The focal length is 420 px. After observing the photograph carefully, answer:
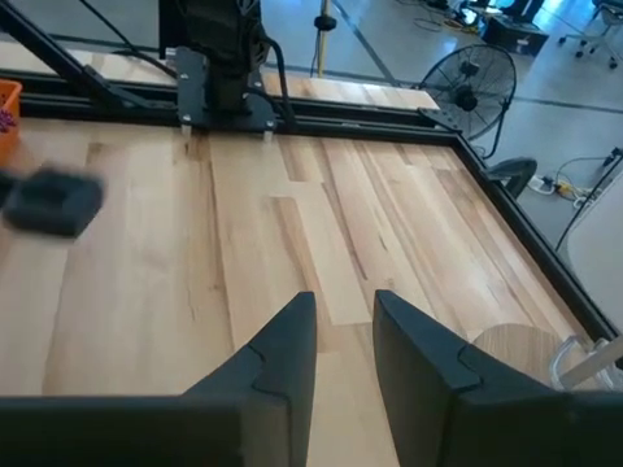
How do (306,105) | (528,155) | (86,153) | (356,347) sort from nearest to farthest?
1. (356,347)
2. (86,153)
3. (306,105)
4. (528,155)

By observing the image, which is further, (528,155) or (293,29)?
(293,29)

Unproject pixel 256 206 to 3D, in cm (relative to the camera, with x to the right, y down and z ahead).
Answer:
(-6.3, -3.0, 47.7)

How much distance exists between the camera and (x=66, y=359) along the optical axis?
31.1 cm

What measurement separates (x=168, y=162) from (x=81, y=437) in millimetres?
494

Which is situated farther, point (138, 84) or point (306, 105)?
point (306, 105)

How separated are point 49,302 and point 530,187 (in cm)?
254.7

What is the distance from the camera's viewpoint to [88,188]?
25.8 centimetres

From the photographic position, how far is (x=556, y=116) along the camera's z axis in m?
3.25

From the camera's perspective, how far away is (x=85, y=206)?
24.7 centimetres

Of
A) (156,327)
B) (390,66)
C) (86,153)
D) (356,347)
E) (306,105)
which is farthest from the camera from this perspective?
(390,66)

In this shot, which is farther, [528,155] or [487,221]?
[528,155]

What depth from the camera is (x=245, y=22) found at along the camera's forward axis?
464 millimetres

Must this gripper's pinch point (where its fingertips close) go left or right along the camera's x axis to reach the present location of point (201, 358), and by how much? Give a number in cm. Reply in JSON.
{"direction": "left", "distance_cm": 9.8}

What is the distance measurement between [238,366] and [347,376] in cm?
31.2

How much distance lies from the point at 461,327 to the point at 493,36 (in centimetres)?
401.3

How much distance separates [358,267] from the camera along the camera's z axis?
44.8cm

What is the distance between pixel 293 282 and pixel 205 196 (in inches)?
5.71

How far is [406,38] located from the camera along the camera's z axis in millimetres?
3664

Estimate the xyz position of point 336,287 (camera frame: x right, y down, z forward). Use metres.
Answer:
(0.025, 0.054, 0.422)

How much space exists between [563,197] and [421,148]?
2.17 m

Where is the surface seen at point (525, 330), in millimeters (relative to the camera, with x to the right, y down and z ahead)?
(202, 92, 397)

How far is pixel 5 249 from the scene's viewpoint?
1.189 ft

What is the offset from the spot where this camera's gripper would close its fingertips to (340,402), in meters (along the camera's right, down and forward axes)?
(0.014, 0.118, 0.230)

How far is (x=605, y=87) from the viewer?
13.220ft

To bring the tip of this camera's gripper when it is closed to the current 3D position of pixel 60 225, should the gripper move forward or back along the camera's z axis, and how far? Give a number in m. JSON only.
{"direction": "forward", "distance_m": 0.120}

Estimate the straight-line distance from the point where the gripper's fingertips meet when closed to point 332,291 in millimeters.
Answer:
312
